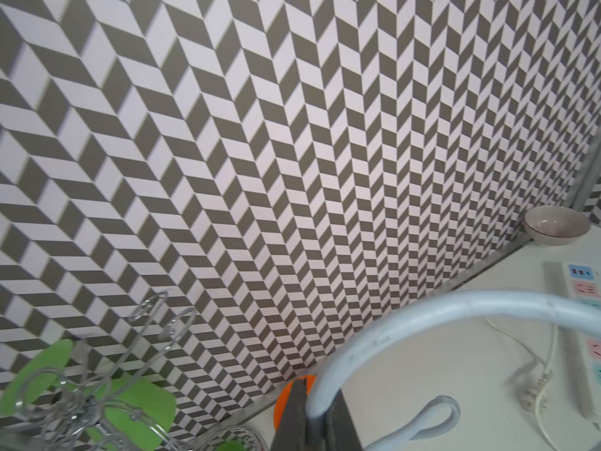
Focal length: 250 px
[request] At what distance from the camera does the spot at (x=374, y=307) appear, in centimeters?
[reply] 54.0 centimeters
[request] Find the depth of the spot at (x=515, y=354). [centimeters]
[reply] 46.7 centimeters
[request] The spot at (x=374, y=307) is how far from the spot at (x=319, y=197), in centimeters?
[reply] 30.6 centimeters
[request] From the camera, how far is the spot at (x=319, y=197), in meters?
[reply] 0.350 meters
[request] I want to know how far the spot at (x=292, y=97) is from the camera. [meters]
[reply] 0.274 meters
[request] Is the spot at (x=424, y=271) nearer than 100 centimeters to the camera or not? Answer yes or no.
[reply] Yes
